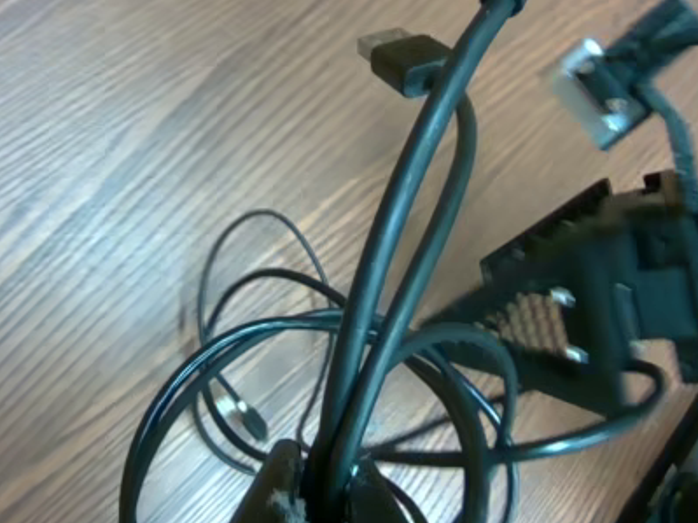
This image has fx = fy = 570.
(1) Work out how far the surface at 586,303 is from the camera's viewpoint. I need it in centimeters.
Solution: It's 19.8 centimeters away.
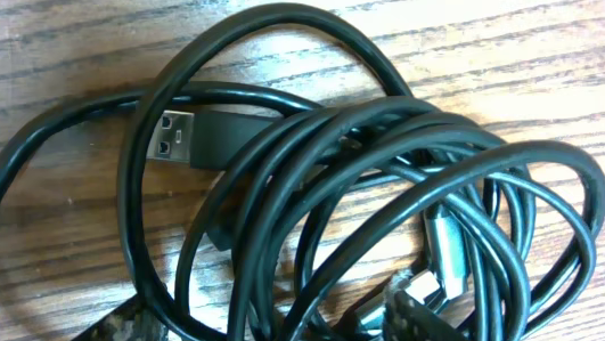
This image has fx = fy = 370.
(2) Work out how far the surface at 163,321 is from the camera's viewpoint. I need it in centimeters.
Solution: It's 8.8 centimeters away.
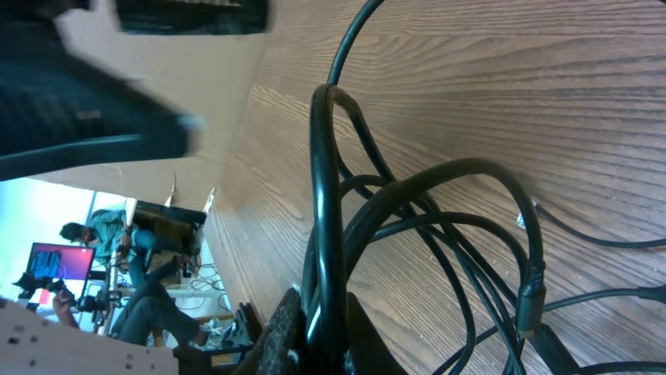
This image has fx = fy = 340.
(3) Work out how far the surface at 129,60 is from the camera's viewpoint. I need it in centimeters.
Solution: It's 74.4 centimeters away.
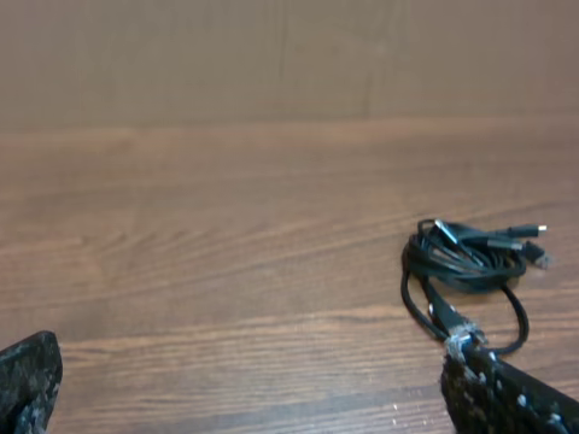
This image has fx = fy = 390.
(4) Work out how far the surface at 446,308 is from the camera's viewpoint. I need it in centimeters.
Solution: It's 32.9 centimeters away.
